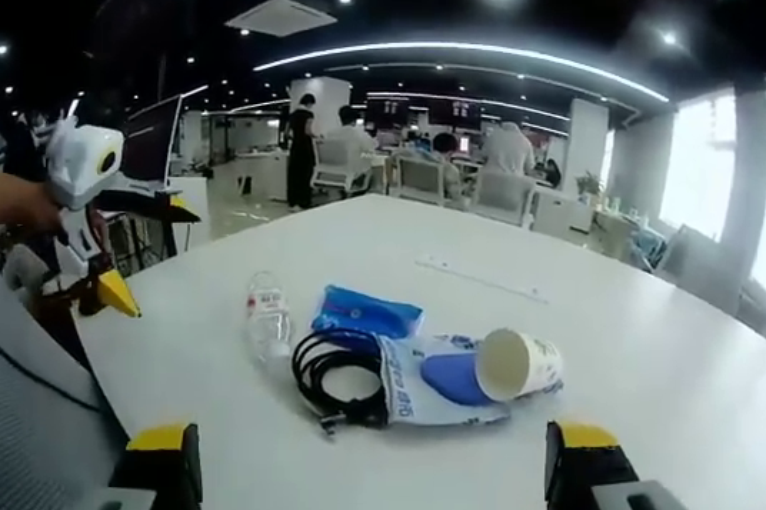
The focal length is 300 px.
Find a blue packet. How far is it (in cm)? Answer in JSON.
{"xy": [360, 312], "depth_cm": 39.6}
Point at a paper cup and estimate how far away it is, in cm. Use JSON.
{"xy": [519, 365], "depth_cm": 25.1}
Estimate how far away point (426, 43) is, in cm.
299.0
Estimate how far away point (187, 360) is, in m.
0.314
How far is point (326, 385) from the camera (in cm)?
31.0
